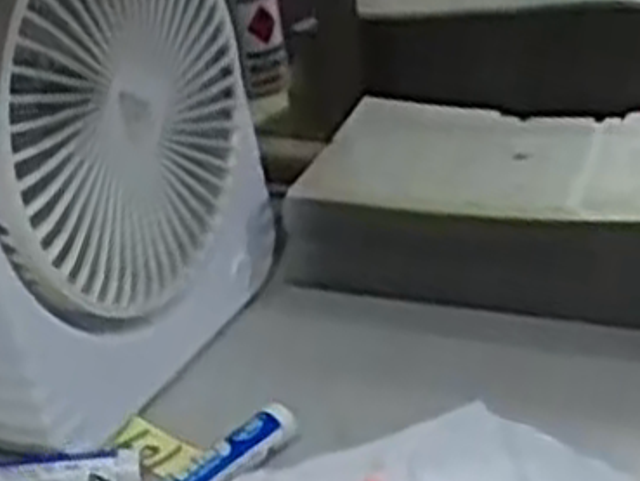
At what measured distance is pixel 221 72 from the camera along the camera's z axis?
599 mm

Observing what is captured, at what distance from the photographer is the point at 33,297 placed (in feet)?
1.642

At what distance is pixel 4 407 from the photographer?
51.2cm

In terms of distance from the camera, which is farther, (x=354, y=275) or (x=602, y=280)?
(x=354, y=275)

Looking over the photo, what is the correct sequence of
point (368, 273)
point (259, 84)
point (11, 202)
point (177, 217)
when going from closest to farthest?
point (11, 202) → point (177, 217) → point (368, 273) → point (259, 84)

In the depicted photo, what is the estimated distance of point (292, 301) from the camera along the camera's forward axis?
2.132 feet

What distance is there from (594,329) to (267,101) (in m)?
0.394

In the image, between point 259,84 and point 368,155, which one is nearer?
point 368,155

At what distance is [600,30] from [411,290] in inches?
9.14

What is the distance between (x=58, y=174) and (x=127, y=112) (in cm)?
5.3

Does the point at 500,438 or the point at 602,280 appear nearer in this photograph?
the point at 500,438

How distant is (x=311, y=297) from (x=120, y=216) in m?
0.149

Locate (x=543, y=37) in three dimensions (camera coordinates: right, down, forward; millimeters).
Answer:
(138, -125, 798)

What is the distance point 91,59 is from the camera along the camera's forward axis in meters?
0.507

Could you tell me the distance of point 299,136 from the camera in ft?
2.902

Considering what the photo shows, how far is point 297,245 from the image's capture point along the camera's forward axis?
2.123 ft

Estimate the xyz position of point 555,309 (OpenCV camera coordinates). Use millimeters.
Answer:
(111, 33, 610)

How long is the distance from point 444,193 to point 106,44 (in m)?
0.181

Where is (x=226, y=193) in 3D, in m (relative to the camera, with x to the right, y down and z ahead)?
(-0.044, -0.022, 0.606)

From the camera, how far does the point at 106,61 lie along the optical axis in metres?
0.515

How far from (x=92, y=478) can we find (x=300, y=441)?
0.283 feet

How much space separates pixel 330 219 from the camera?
627 mm

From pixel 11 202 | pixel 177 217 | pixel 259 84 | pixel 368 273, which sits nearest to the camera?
pixel 11 202
